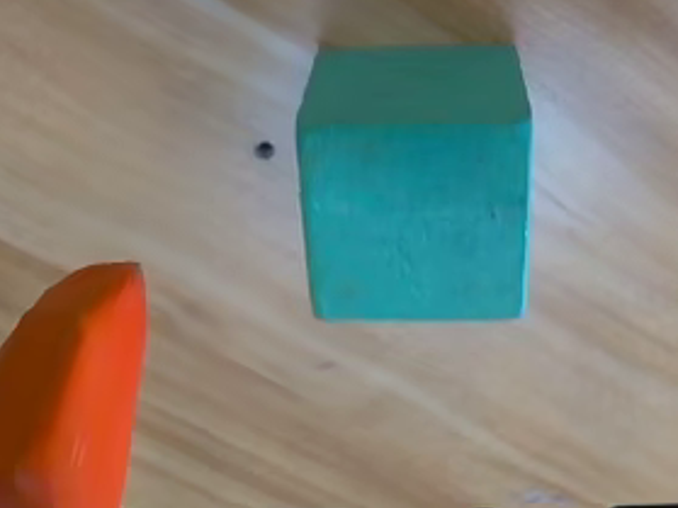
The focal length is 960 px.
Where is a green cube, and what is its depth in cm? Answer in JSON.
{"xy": [414, 183], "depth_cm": 16.4}
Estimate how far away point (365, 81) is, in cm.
17.9
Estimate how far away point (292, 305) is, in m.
0.23
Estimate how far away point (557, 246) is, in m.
0.22
